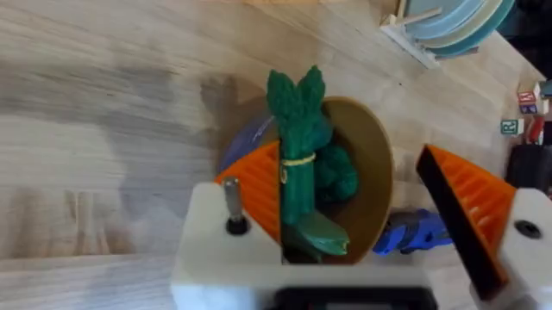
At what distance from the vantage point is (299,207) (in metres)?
0.22

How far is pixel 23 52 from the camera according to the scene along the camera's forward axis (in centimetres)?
21.1

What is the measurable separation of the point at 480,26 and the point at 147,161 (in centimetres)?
39.0

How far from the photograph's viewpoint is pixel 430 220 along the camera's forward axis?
1.480 feet

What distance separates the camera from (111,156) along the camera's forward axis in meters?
0.24

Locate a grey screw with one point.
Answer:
[230,198]

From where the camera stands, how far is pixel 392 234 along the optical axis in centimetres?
40.6

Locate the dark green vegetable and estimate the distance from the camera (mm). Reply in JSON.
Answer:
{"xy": [300, 164], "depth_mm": 214}

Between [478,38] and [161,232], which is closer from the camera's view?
[161,232]

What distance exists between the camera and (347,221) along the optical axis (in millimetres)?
299

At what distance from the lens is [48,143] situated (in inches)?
8.56

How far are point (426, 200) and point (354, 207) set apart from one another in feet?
0.85

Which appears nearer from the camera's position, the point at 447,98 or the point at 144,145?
the point at 144,145

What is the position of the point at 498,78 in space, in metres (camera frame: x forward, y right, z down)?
(0.680, 0.487, -0.173)

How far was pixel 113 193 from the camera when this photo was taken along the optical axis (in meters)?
0.24

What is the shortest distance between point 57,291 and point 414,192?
17.74 inches

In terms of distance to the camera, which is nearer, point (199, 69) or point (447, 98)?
point (199, 69)

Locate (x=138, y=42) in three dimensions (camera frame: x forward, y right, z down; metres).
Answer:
(0.252, -0.109, -0.093)

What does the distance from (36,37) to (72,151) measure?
0.266 feet
